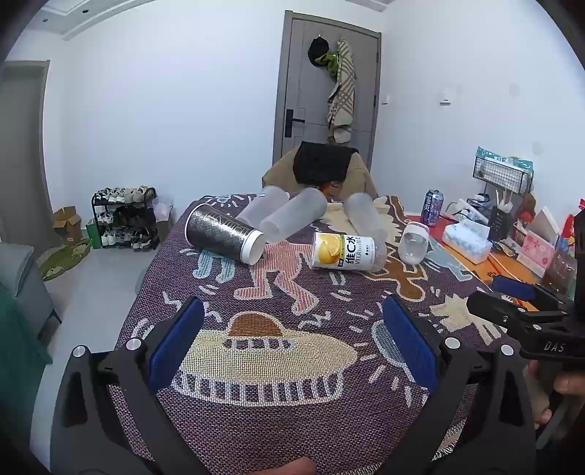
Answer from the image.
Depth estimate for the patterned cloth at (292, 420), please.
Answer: approx. 160 mm
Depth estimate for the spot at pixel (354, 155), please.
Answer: approx. 1052 mm
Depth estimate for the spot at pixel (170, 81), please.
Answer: approx. 1289 mm
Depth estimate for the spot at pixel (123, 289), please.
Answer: approx. 1200 mm
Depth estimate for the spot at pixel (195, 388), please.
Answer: approx. 175 mm
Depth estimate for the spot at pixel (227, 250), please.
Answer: approx. 370 mm
